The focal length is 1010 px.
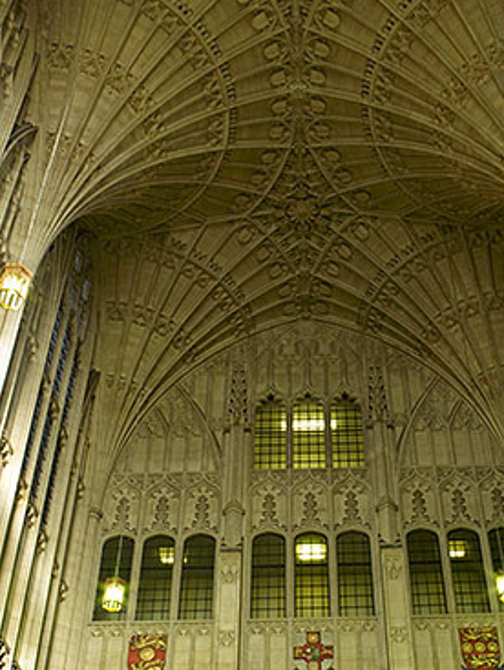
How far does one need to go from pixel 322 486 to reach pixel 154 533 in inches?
181

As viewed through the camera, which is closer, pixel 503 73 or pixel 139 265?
pixel 503 73

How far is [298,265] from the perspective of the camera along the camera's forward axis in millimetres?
29239

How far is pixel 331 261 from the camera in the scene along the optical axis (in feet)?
95.6

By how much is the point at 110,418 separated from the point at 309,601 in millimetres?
7294

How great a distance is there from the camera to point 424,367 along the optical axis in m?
29.0

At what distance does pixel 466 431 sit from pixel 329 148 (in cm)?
840

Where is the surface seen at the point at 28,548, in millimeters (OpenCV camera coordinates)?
(-4701, 4494, 21182)

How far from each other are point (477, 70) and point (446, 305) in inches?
288

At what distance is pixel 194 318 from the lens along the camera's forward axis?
28.9 m

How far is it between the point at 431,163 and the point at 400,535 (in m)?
9.34

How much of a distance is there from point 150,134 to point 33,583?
34.4ft

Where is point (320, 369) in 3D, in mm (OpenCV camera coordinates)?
(2018, 1030, 29763)

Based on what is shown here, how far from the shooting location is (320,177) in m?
27.1

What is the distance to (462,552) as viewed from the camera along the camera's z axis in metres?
24.9

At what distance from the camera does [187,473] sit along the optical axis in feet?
89.0

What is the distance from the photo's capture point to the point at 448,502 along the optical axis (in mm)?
25856

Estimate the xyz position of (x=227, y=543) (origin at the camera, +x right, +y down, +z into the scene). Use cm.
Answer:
(-62, 520, 2498)

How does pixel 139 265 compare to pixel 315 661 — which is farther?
pixel 139 265

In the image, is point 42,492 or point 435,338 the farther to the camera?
point 435,338

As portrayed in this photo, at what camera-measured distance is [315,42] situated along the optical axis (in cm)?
2430
